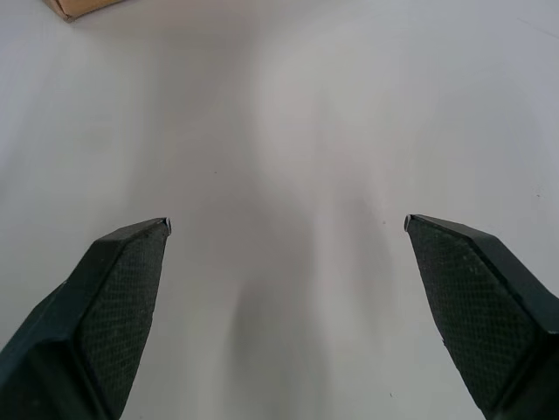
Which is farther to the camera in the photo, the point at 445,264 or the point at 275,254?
the point at 275,254

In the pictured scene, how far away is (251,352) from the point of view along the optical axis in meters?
0.118

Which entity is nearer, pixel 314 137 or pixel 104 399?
pixel 104 399

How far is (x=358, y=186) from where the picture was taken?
0.492 ft

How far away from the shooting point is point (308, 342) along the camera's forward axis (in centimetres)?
12.0

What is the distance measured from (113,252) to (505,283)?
0.075m

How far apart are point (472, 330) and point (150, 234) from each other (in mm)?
76

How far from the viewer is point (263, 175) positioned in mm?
153

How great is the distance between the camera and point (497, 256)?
6.8cm

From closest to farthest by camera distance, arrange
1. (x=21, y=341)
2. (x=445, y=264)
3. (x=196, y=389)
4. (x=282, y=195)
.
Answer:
(x=21, y=341), (x=445, y=264), (x=196, y=389), (x=282, y=195)

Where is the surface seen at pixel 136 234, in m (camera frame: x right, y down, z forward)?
(-0.032, 0.006, 0.079)

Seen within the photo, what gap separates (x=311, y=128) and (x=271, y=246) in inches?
2.55

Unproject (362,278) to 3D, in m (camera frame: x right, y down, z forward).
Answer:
(0.033, 0.026, 0.131)

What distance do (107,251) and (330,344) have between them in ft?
0.271

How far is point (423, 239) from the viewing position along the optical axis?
9.2cm

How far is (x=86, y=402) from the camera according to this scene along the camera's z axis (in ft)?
0.199

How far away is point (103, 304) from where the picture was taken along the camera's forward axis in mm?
62

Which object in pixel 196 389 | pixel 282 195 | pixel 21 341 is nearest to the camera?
pixel 21 341

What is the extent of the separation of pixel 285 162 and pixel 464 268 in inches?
3.81

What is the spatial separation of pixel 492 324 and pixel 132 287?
0.240ft

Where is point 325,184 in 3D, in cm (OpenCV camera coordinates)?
(2.2, -1.1, 15.0)

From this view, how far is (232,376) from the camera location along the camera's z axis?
0.372 ft

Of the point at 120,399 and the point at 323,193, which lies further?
the point at 323,193
